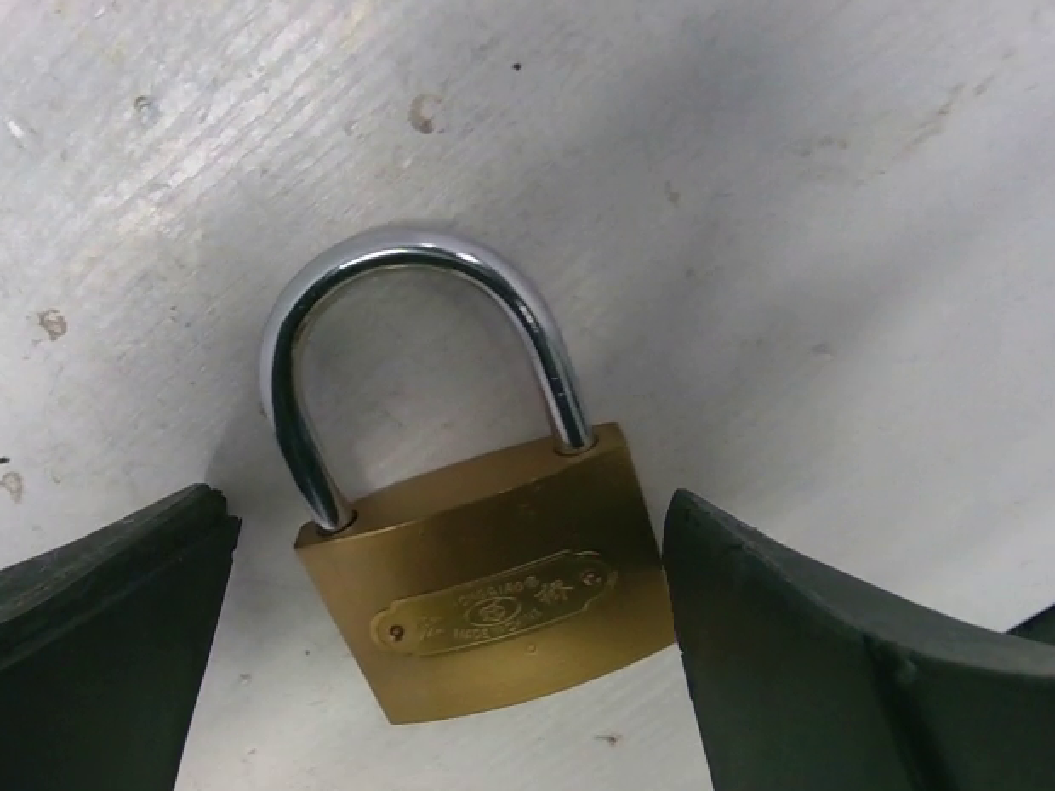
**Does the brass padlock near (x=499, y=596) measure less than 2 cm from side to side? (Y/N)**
N

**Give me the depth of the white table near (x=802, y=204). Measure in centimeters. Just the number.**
13.1

